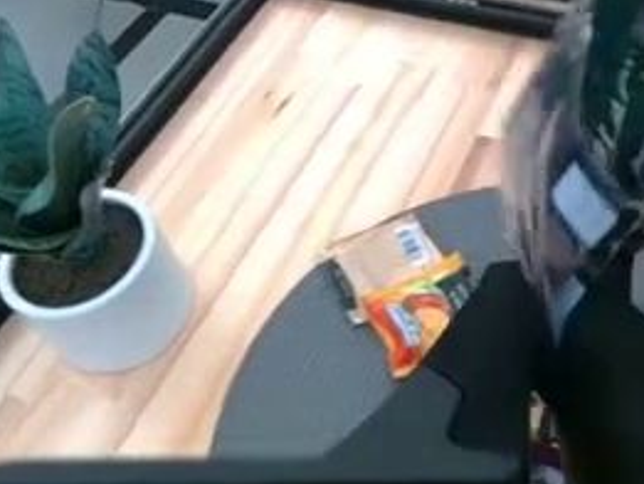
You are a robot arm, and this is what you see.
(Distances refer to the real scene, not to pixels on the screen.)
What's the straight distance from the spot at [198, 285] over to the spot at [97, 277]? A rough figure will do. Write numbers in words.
Eight centimetres.
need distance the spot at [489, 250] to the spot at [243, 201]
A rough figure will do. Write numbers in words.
Nineteen centimetres.
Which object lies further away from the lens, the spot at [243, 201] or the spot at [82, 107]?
The spot at [243, 201].
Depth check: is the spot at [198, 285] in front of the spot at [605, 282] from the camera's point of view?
Nope.
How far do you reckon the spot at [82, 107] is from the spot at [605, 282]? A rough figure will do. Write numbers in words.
Thirty-one centimetres.
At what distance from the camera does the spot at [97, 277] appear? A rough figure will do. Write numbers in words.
Fifty-one centimetres.
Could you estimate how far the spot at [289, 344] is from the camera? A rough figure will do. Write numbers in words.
Fifty-three centimetres.
